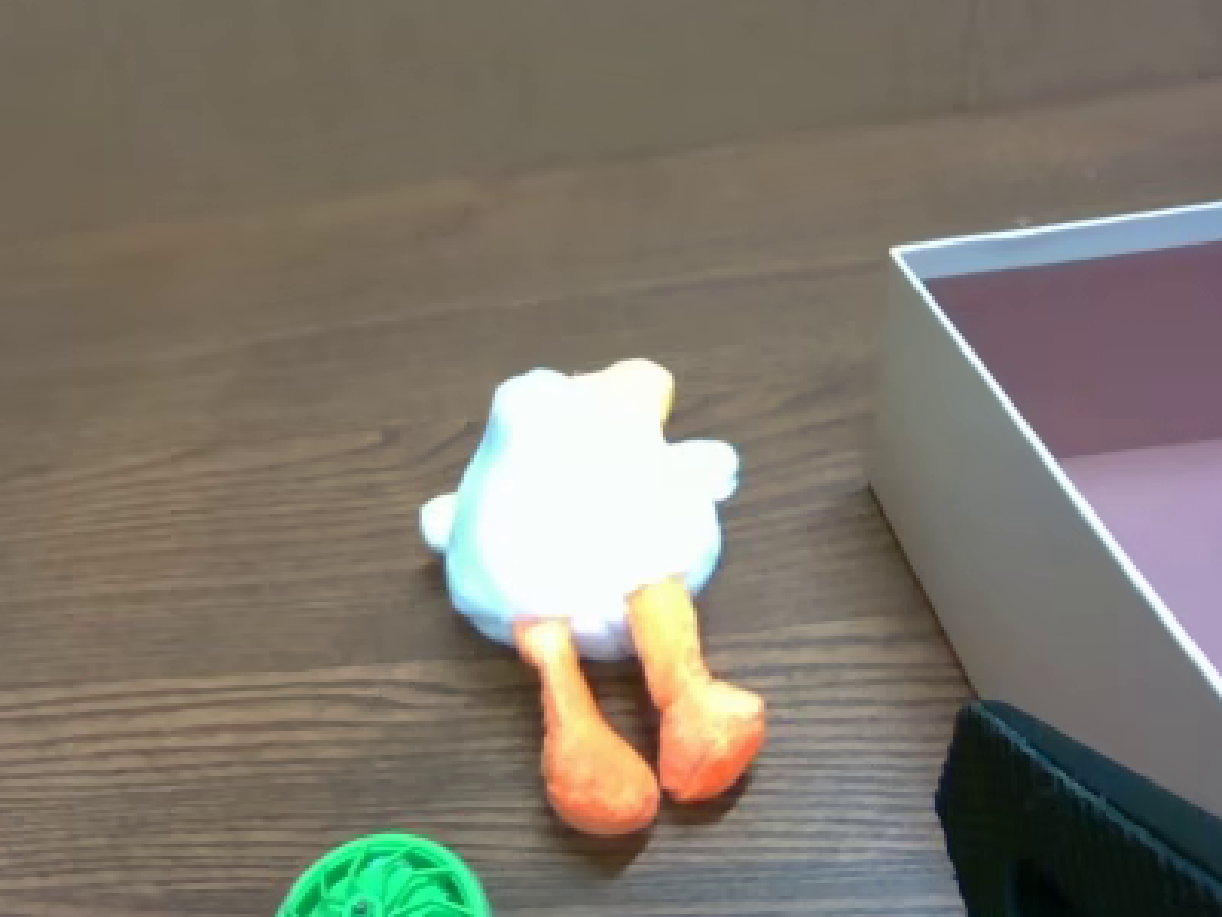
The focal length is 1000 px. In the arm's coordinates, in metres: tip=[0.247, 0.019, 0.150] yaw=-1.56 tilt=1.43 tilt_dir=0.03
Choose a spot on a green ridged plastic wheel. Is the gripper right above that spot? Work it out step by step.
Green ridged plastic wheel: pixel (392, 884)
Spot straight below the gripper: below the picture
Error right in the picture ≈ -0.036 m
Error up in the picture ≈ 0.061 m
Picture right, in the arm's axes = (cos(yaw), sin(yaw)) = (cos(-1.56), sin(-1.56)) = (0.011, -1.000)
Picture up, in the arm's axes = (-sin(yaw), cos(yaw)) = (1.000, 0.011)
Move = error right × picture right + error up × picture up = -0.036 × (0.011, -1.000) + 0.061 × (1.000, 0.011) = (0.061, 0.037) m
Target = tip + move = (0.247, 0.019) + (0.061, 0.037) = (0.308, 0.056) m
Length of the move = √(0.061² + 0.037²) = 0.071 m
Lined up (within 0.02 m)? 0.071 ≥ 0.02, so no
